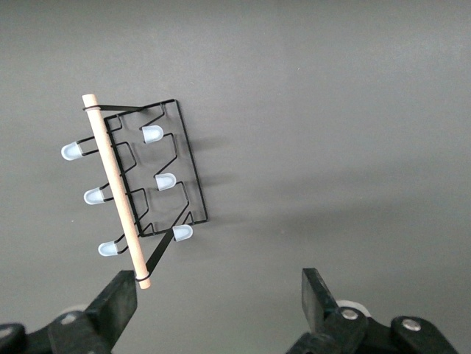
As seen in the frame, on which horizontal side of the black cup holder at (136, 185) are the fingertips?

right

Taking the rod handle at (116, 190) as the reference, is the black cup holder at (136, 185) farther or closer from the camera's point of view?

farther

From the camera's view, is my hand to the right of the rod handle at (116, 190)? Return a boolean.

true

